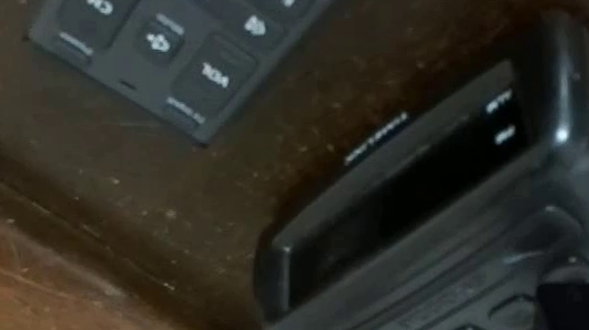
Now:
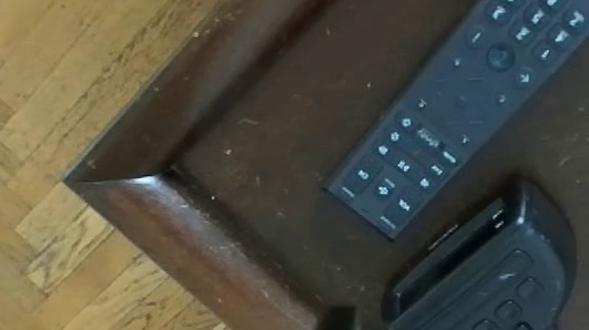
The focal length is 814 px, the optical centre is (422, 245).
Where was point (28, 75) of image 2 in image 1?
out of view
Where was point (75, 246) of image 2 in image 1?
out of view
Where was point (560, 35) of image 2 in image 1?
out of view
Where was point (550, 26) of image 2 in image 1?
out of view
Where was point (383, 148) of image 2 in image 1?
out of view
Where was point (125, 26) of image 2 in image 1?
out of view
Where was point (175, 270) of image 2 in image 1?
out of view
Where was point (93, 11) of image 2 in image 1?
out of view
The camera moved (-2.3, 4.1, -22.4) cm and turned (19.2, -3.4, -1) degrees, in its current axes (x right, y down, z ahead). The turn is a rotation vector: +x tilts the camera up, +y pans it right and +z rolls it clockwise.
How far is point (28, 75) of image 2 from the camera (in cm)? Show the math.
Match in image 1: out of view, so can't triangulate
Estimated depth ≈ 115.1 cm
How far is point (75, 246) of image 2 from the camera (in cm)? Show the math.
Match in image 1: out of view, so can't triangulate
Estimated depth ≈ 127.5 cm
